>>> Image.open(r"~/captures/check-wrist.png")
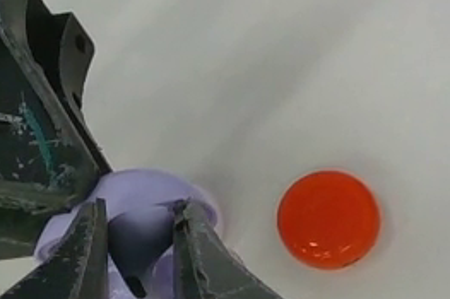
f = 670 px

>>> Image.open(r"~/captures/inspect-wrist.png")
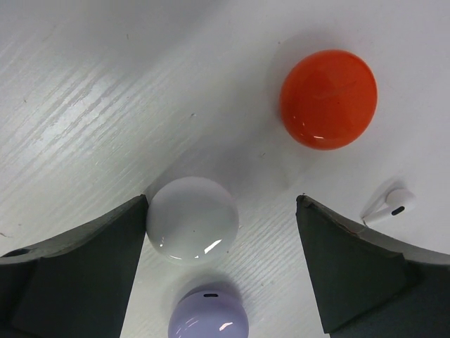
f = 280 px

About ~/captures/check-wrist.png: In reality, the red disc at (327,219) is 5 centimeters wide.
